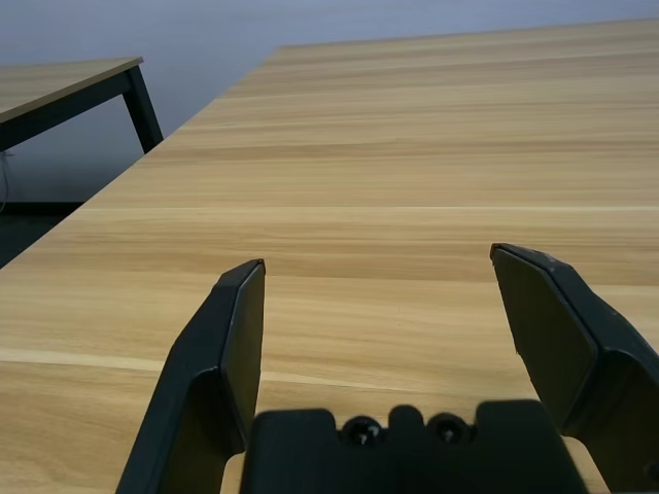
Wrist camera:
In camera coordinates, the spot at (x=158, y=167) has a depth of 427 mm.
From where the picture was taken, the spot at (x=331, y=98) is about 562 mm away.
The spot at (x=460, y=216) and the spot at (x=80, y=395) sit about 269 mm from each other.
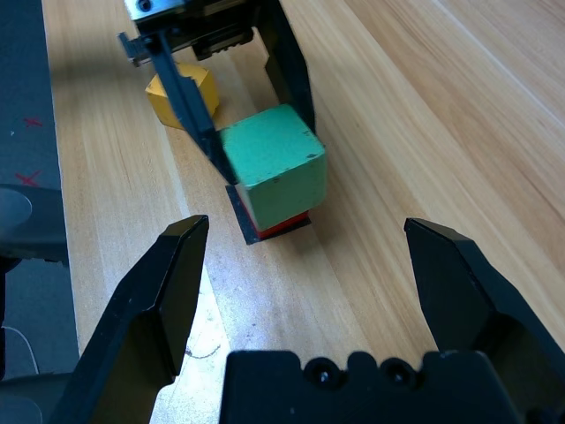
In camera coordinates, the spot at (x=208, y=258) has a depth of 245 mm.
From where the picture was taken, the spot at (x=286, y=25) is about 181 mm away.
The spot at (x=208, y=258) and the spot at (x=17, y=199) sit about 327 mm from each other.
